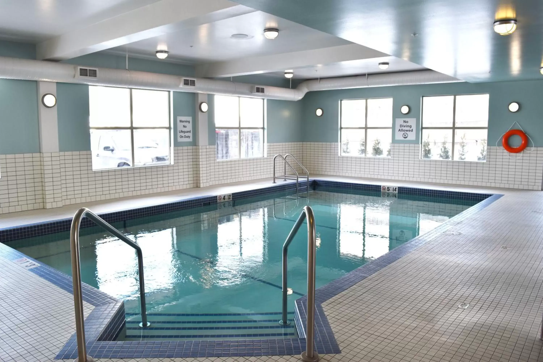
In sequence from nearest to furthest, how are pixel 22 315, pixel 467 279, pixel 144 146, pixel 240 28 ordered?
pixel 22 315 < pixel 467 279 < pixel 240 28 < pixel 144 146

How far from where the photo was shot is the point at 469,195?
8648mm

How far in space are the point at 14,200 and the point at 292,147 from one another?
715cm

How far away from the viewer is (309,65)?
7.02 meters

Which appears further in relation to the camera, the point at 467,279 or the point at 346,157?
the point at 346,157

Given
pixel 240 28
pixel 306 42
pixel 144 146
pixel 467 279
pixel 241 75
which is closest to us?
pixel 467 279

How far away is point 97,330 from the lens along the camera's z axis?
267cm

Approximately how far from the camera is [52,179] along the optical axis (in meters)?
6.87

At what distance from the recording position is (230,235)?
241 inches

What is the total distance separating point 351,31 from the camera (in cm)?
422

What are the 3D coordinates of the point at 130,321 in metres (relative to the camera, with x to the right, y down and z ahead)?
(-1.10, 1.10, 3.34)

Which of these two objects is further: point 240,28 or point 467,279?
point 240,28

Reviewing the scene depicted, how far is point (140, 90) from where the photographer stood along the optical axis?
822 centimetres

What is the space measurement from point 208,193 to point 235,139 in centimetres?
230

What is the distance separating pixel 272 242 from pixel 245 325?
248cm

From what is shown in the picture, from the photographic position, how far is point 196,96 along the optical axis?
9133mm

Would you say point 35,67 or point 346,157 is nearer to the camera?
point 35,67

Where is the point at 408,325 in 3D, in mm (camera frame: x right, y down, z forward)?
(877, 925, 2744)

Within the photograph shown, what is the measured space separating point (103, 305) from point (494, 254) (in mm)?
3704

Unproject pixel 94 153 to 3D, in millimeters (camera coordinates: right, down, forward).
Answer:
(-3125, -478, 7574)

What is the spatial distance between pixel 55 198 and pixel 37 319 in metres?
4.56

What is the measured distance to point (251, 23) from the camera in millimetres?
5180

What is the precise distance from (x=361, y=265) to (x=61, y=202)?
5.11 meters
